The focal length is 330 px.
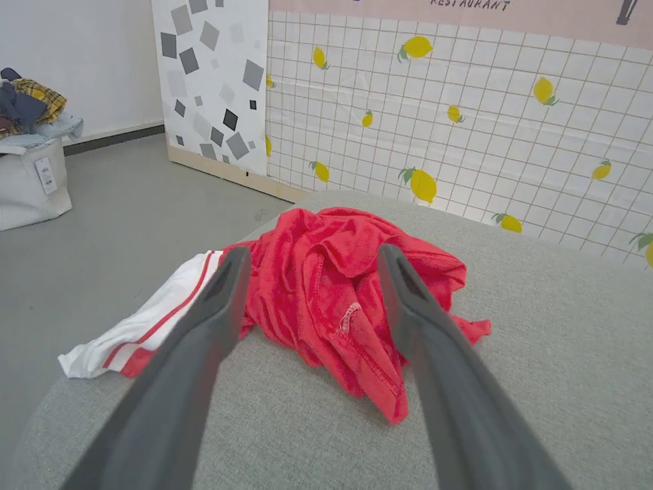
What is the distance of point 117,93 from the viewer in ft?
5.093

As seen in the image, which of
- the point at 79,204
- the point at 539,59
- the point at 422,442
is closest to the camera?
the point at 422,442

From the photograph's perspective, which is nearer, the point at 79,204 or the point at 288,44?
the point at 288,44

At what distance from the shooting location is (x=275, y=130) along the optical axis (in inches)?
45.61

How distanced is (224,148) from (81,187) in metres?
0.628

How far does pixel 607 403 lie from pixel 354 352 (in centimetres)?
18.9

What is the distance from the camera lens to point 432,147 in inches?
37.55

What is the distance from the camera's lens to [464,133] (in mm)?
901

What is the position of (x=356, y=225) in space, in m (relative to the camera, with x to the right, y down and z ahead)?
(0.025, -0.017, 0.291)

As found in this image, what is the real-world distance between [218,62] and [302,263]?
1.143m

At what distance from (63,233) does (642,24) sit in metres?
1.597

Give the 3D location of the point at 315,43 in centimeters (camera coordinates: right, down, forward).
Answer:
(-3.2, -59.8, 95.7)

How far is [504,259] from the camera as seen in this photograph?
0.404 m

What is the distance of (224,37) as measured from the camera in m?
1.070

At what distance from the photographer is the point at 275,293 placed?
0.265 m

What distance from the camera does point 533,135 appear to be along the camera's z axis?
83.7 centimetres

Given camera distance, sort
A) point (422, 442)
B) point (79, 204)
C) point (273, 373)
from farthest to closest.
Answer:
point (79, 204) > point (273, 373) > point (422, 442)

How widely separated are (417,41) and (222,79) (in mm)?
689

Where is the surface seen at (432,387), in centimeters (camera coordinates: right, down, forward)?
(2.2, 3.0, 7.3)

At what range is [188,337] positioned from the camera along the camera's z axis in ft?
0.252

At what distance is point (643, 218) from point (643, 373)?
75.1 cm

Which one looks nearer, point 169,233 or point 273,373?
point 273,373

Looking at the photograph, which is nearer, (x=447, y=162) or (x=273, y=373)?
(x=273, y=373)
